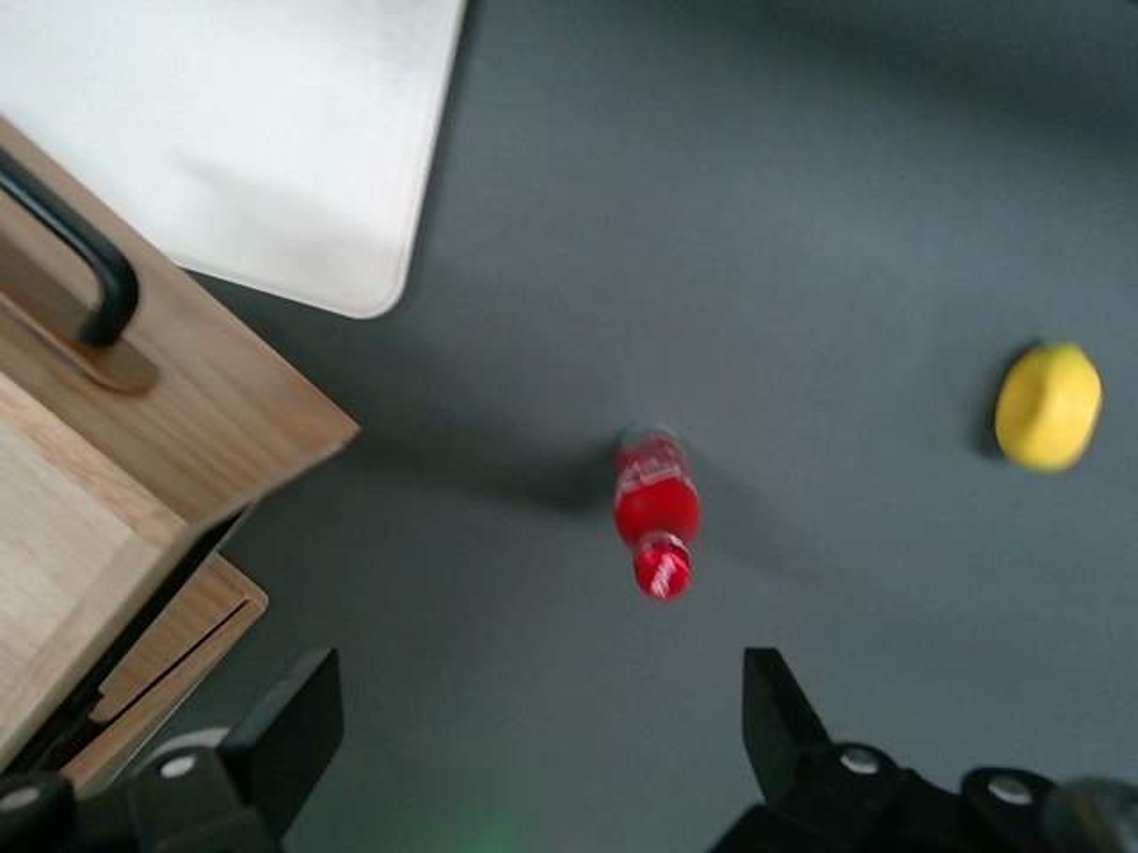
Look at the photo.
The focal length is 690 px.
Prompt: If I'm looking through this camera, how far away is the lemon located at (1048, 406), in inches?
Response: Seen from the camera, the lemon located at (1048, 406) lies at a depth of 17.5 in.

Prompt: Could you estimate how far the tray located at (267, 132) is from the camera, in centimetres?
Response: The depth of the tray located at (267, 132) is 47.9 cm.

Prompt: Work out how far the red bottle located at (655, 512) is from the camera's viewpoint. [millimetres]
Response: In this image, the depth of the red bottle located at (655, 512) is roughly 382 mm.

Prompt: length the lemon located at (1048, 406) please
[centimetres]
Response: From one end to the other, the lemon located at (1048, 406) is roughly 8.9 cm.

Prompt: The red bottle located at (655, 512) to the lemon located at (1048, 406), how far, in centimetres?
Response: The straight-line distance between the red bottle located at (655, 512) and the lemon located at (1048, 406) is 27.8 cm.

